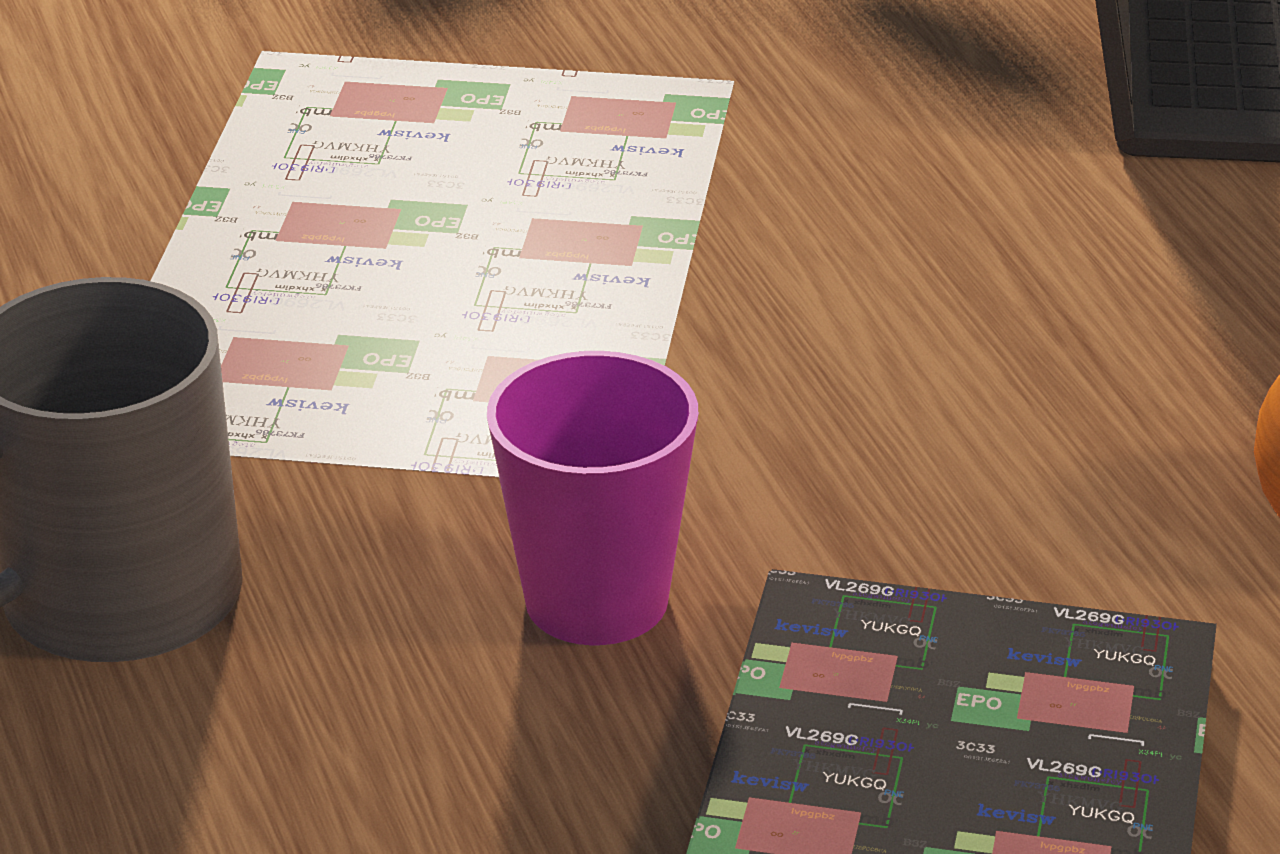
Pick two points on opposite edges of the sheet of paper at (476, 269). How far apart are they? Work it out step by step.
Physical span ≈ 21.0 cm
Opposite edges: (165, 250), (684, 283)
Span in pixels = √((684 - 165)² + (283 - 250)²) = 520 px
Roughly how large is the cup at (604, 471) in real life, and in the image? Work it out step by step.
Physical span ≈ 9.9 cm
Opposite edges: (579, 351), (639, 635)
Span in pixels = √((639 - 579)² + (635 - 351)²) = 290 px
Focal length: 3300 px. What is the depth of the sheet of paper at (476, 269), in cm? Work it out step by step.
Depth = focal length · physical span / span in pixels = 3300 · 21.0 / 520 = 133.3 cm
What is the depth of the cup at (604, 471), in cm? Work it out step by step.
Depth = focal length · physical span / span in pixels = 3300 · 9.9 / 290 = 112.7 cm
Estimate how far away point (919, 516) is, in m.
1.178
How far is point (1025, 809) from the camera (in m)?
1.027
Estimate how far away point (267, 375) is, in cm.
125.3
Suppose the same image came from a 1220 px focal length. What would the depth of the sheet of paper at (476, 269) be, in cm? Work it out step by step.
Depth = focal length · physical span / span in pixels = 1220 · 21.0 / 520 = 49.3 cm
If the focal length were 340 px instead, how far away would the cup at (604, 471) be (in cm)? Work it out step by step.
Depth = focal length · physical span / span in pixels = 340 · 9.9 / 290 = 11.6 cm
